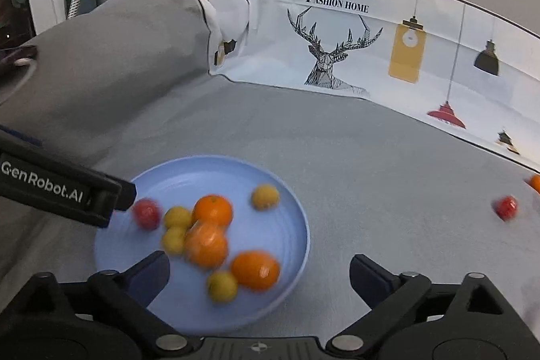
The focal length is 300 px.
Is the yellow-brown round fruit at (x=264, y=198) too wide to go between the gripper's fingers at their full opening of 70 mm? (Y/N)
N.

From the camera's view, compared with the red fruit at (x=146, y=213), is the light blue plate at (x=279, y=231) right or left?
Right.

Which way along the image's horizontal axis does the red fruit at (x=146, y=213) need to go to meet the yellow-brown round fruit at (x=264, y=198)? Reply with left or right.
Right.

